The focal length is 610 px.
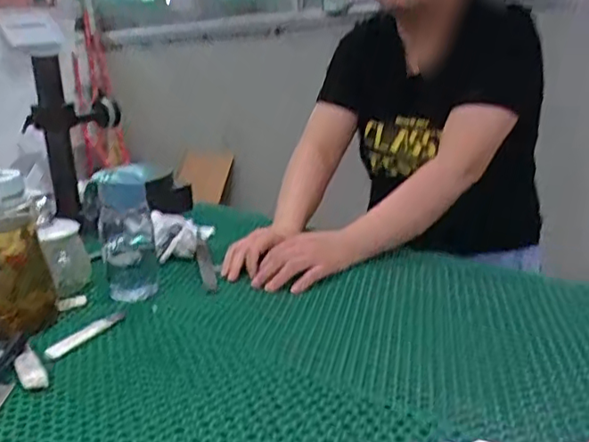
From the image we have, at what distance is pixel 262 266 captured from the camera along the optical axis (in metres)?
0.77

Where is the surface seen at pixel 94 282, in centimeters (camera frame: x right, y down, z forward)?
(-25.3, 7.8, 76.2)

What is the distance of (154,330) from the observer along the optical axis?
0.65 metres

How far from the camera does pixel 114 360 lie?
23.38 inches

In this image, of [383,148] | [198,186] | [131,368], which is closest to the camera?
[131,368]

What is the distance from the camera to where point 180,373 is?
1.850 feet

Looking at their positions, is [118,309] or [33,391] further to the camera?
[118,309]

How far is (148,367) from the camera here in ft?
1.90

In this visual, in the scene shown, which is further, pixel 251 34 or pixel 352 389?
pixel 251 34

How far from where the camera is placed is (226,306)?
708 millimetres

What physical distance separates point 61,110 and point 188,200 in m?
0.27

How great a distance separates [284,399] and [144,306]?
0.25 meters

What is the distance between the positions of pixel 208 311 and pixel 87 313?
0.14 metres

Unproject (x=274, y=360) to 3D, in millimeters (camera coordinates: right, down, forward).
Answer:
(-20, 133, 580)

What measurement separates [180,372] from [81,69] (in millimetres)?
2287

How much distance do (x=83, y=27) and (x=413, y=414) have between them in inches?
94.48

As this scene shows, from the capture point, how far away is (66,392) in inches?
21.42

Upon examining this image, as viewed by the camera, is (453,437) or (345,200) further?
(345,200)

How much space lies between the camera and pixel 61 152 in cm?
92.0

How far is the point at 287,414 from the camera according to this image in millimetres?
499

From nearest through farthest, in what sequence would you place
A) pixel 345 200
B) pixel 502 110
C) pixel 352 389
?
pixel 352 389 < pixel 502 110 < pixel 345 200

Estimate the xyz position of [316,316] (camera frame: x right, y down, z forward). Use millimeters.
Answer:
(24, 103, 655)

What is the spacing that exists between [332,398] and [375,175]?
1.850 feet
